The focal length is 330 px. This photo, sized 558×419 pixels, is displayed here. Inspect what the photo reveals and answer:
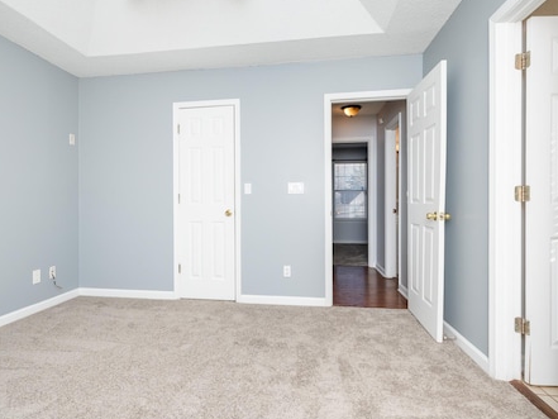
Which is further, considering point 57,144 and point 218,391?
point 57,144

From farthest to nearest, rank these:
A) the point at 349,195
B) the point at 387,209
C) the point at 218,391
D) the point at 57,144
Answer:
1. the point at 349,195
2. the point at 387,209
3. the point at 57,144
4. the point at 218,391

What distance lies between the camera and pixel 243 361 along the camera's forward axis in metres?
2.16

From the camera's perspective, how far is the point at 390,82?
10.8ft

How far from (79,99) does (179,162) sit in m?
1.39

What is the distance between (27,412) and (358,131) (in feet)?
17.2

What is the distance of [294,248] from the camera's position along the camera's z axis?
3.44 m

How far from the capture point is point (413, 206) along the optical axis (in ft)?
10.3

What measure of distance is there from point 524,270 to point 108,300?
11.7ft

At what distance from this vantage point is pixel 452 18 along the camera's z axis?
2559mm

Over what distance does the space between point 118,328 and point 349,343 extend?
184 cm

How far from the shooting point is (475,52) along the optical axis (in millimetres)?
2224

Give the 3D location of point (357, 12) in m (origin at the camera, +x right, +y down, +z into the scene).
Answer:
(0.63, -1.60, 2.70)

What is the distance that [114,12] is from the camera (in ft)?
9.45

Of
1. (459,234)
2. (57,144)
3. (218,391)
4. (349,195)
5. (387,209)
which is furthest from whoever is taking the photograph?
(349,195)

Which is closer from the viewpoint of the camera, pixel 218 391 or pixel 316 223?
pixel 218 391

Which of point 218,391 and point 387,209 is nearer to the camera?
point 218,391

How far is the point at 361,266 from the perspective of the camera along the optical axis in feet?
18.5

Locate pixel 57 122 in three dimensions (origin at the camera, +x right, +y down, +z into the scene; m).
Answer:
(-2.30, -0.91, 3.28)

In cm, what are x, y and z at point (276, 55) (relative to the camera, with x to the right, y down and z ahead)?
(-3, -149, 316)

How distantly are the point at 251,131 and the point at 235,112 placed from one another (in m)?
0.26

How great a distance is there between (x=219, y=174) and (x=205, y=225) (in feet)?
1.90

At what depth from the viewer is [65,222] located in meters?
3.41
